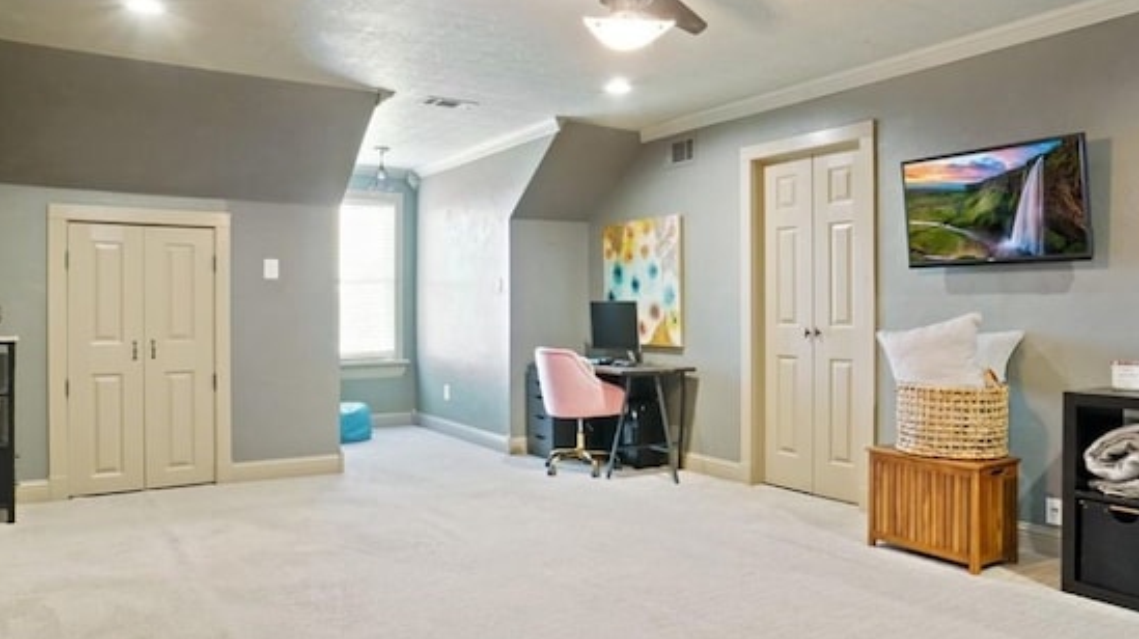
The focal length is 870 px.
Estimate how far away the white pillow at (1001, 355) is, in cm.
408.6
